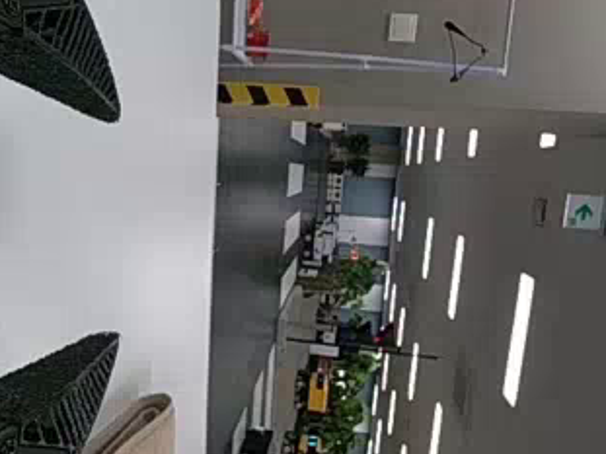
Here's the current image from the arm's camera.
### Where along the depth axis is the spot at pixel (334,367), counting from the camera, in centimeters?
about 1094.7 cm

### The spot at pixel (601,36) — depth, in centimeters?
about 187.0 cm

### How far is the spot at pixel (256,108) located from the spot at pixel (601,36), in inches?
about 63.1 in

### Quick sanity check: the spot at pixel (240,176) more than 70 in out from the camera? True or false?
true

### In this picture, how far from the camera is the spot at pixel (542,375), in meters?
about 3.571 m

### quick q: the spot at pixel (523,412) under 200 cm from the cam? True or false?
false

